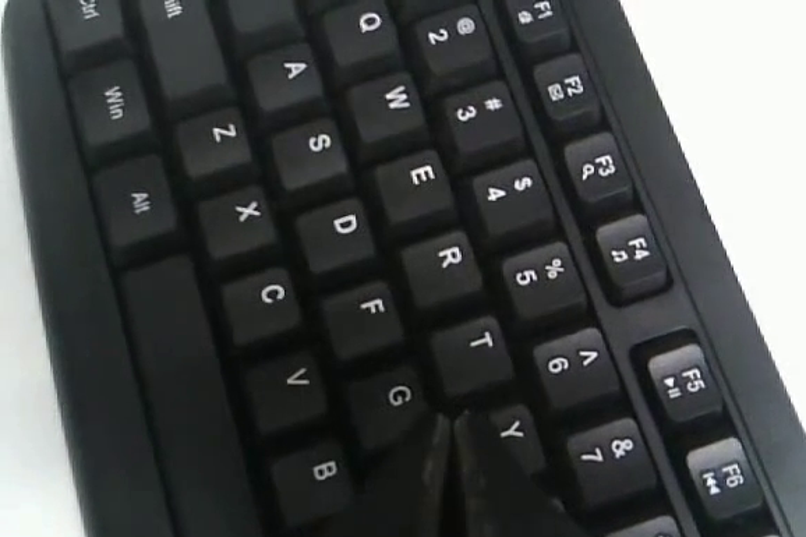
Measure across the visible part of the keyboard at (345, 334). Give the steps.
True span ~ 14.7 cm
Opposite edges: (49, 334), (759, 334)
Span in the image = 759 - 49 = 710 px
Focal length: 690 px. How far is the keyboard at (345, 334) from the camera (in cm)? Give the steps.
Distance from the camera = focal length * true span / span in the image = 690 * 14.7 / 710 = 14.3 cm
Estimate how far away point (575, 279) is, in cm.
13.8
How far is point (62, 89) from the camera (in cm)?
15.4
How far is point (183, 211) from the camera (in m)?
0.15
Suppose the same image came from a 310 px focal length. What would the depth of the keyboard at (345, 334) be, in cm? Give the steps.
Distance from the camera = focal length * true span / span in the image = 310 * 14.7 / 710 = 6.4 cm
